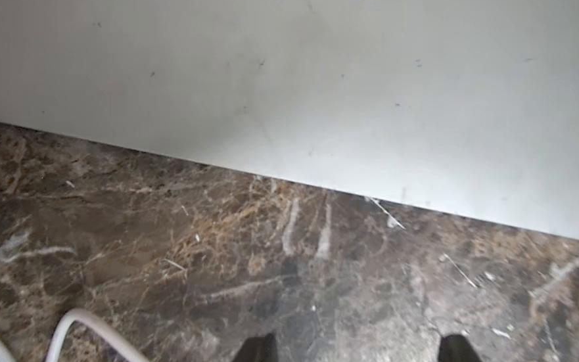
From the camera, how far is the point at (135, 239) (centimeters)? 20.5 cm
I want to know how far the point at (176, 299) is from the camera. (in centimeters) 20.8 cm
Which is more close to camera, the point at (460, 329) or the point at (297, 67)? The point at (297, 67)
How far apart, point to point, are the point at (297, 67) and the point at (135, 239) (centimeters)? 9.7 cm
